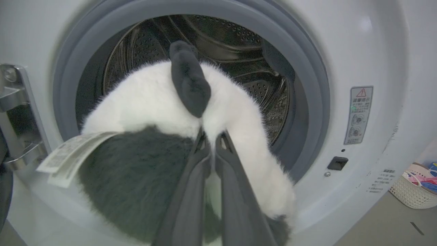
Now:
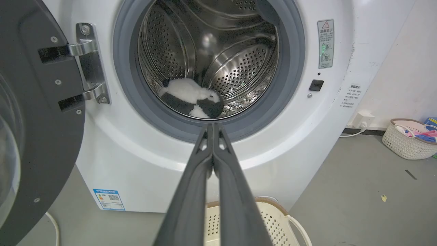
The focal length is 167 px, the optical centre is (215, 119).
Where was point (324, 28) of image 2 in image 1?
[359, 97]
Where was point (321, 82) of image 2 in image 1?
[345, 160]
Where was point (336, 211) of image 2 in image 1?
out of view
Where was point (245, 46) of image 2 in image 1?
[245, 79]
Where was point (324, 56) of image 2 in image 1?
[354, 131]
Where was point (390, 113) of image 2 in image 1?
hidden
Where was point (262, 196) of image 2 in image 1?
out of view
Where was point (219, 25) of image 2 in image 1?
[216, 56]
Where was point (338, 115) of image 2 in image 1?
[361, 201]
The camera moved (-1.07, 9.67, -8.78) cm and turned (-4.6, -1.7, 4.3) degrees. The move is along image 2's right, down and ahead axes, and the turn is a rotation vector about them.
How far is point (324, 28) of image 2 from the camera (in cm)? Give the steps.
Match in image 1: (359, 97)
Lens distortion: too large to triangulate
Depth by eye ≈ 26.5 cm
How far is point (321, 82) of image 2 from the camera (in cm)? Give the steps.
Match in image 1: (345, 160)
Lens distortion: small
Without the rotation = (345, 160) rotated by (4.6, 1.7, -4.3) degrees = (353, 137)
Disparity in y = 137 - 82 = 55 px
Pixels from centre = 137 - 119 = 18 px
Depth = (focal length × move down - pixels from centre × move ahead) / disparity = (167 × 9.67 - 18 × (-8.78)) / 55 = (1614.89 - (-158.04)) / 55 = 1772.93 / 55 = 32.2 cm
